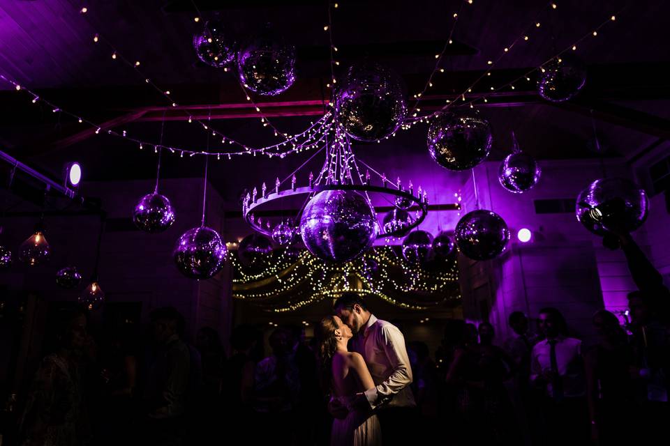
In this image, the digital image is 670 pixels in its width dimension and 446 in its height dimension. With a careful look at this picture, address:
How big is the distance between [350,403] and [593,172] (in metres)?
7.18

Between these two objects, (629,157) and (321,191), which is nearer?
(321,191)

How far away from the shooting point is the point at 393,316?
15.7 meters

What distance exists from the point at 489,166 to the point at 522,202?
0.85 m

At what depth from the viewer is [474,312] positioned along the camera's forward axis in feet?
28.5

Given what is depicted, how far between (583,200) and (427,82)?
2.99 meters

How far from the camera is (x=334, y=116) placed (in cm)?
241

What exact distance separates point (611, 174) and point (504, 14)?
161 inches

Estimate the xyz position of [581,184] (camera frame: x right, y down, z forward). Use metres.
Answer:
(4.35, -0.68, 7.70)

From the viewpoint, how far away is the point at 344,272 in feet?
33.2

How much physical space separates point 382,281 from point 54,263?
6.77 m

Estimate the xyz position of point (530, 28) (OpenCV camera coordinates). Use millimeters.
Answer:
(2283, -2275, 5086)

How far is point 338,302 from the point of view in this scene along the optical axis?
3.15 metres

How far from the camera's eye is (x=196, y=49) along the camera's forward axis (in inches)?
129

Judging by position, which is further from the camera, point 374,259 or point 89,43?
point 374,259

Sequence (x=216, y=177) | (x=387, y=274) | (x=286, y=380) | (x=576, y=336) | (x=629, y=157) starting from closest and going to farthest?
(x=286, y=380), (x=576, y=336), (x=629, y=157), (x=216, y=177), (x=387, y=274)

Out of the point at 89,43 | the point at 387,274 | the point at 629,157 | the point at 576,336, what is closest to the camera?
the point at 89,43

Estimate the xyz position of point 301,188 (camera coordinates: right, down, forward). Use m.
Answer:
(-0.23, -0.24, 2.98)

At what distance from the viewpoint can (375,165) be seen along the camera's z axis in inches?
352

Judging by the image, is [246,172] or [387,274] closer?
[246,172]

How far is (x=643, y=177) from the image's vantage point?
24.2 feet

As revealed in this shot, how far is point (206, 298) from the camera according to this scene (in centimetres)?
795

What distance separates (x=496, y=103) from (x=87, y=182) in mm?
7338
